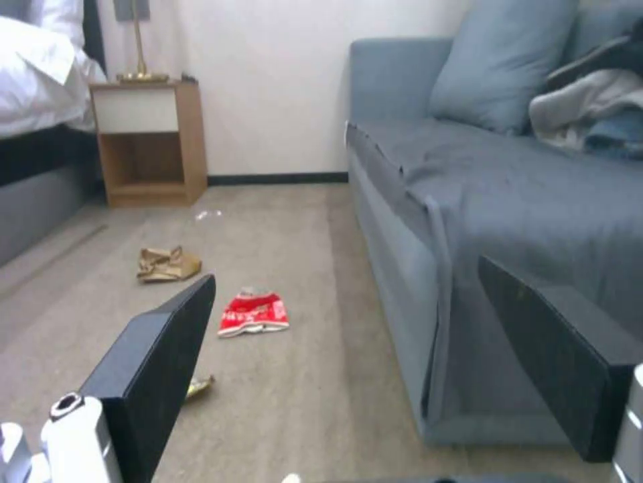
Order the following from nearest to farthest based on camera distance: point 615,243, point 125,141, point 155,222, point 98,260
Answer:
1. point 615,243
2. point 98,260
3. point 155,222
4. point 125,141

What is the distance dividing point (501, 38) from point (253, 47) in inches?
46.76

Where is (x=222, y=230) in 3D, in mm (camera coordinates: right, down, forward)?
(-407, -20, 1356)

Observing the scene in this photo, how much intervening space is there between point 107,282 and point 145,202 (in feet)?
2.278

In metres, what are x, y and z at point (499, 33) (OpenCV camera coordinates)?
(0.617, -0.529, 1.140)

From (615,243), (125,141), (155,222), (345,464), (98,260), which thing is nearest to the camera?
(615,243)

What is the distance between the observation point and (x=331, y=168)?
75.69 inches

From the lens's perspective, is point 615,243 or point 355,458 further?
point 355,458

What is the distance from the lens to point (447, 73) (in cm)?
143.6

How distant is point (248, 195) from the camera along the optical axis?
1.749m

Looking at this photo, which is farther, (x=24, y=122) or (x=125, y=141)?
(x=125, y=141)

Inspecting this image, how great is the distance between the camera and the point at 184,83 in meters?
1.579

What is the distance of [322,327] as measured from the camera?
0.811 metres

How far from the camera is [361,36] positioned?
5.722 ft

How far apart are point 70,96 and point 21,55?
17.4cm

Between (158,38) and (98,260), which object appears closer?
(98,260)

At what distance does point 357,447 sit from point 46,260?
3.913ft

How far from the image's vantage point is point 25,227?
1.210 meters

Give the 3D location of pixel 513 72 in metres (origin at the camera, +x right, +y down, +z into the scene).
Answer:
(0.615, -0.395, 1.053)

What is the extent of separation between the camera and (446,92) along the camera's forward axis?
1392 millimetres

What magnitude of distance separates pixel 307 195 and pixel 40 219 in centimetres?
112.8

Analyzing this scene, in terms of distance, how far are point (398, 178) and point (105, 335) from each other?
2.411 feet

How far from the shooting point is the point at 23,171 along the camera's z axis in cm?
121.1
